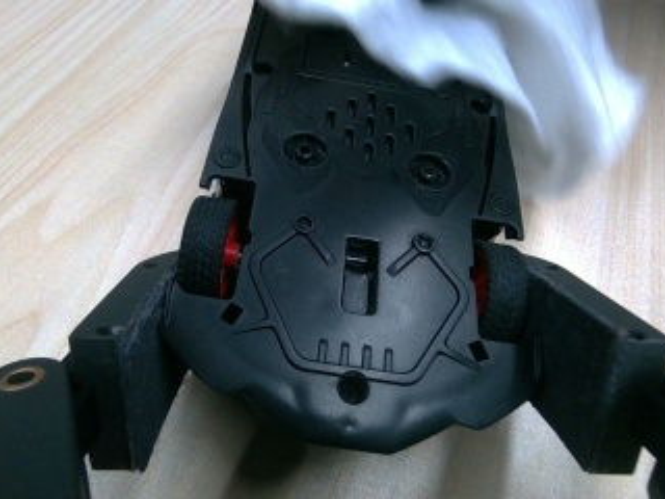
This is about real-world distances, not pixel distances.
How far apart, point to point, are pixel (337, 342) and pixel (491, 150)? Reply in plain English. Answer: My estimate is 5.1 cm.
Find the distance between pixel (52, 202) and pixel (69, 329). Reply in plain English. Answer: roughly 4.3 cm
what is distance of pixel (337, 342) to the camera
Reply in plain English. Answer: Approximately 7.0 cm.
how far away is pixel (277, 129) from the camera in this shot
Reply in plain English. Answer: Around 8.8 cm.
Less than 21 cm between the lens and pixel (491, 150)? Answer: Yes
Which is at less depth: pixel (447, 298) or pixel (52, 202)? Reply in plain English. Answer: That's pixel (447, 298).
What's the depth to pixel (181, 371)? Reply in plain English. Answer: Roughly 8.6 cm from the viewpoint.
